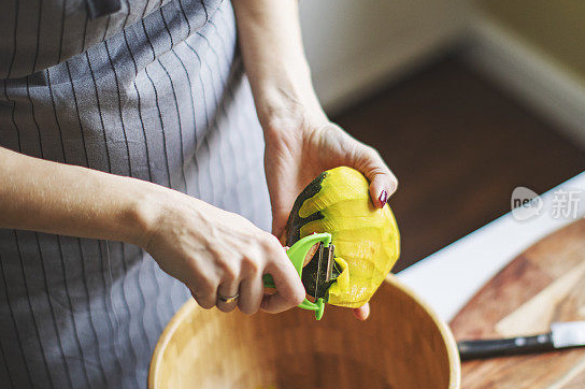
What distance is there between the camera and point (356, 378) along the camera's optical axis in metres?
1.04

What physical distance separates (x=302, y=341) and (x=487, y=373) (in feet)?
0.82

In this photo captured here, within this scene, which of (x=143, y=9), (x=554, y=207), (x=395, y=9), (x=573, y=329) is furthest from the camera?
(x=395, y=9)

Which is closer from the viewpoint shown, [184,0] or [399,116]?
[184,0]

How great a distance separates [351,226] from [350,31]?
68.8 inches

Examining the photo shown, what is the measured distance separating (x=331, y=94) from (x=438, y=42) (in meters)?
0.47

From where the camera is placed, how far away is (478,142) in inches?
99.3

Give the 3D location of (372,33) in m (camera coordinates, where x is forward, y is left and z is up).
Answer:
(2.57, -0.27, 0.54)

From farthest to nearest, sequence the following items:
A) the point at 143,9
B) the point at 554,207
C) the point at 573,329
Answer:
the point at 554,207, the point at 573,329, the point at 143,9

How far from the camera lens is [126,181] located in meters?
0.81

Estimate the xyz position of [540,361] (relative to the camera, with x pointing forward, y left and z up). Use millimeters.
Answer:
(1003, -332, -224)

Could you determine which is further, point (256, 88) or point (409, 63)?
point (409, 63)

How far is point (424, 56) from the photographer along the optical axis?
2.77 meters

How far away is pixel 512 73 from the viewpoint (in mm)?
2661

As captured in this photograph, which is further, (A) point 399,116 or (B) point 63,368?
(A) point 399,116

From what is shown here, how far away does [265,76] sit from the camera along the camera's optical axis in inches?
42.3

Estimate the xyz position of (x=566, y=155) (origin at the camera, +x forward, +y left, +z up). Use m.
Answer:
(2.43, -0.89, 0.13)

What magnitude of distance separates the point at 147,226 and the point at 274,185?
0.29 meters

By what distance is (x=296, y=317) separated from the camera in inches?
40.7

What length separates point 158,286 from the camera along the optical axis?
1132mm

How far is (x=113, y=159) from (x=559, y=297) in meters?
0.65

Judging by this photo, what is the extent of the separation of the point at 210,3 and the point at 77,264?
15.1 inches

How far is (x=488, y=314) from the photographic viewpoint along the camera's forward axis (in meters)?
1.06
